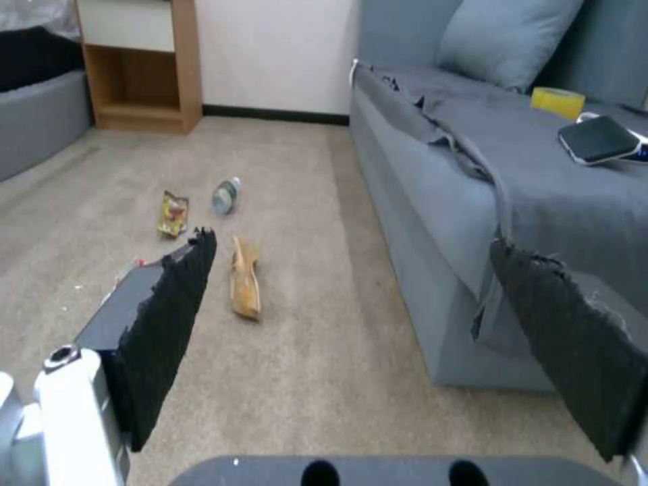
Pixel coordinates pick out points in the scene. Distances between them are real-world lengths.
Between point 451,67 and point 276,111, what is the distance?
92.2 centimetres

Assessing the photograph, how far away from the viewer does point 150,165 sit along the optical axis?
1241mm

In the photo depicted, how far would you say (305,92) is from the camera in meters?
1.811

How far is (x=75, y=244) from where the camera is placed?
0.833 metres

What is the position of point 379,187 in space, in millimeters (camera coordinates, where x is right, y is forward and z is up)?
(173, 1031, 134)

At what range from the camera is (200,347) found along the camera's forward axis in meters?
0.624

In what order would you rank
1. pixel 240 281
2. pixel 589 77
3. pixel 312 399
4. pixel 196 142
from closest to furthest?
pixel 312 399 → pixel 240 281 → pixel 589 77 → pixel 196 142

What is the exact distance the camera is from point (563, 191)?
0.434m

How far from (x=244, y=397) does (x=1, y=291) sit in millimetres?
572

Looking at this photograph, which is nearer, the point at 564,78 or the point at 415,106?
the point at 415,106

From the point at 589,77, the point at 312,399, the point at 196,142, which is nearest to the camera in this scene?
the point at 312,399

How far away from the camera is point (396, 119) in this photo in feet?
2.641

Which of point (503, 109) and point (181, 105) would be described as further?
point (181, 105)

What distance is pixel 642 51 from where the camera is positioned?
936 millimetres

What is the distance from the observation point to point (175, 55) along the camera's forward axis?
4.658ft

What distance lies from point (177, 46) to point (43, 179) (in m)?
0.674

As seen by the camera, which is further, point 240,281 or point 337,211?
point 337,211

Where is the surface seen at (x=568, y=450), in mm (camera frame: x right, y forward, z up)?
(401, 532, -253)

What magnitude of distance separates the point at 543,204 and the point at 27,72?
1.580 metres

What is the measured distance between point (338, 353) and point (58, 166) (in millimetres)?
1167

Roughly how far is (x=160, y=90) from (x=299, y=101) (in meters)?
0.721

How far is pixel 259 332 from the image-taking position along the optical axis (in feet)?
2.196

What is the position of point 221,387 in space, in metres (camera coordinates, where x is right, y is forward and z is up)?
(-0.177, 0.563, -0.185)
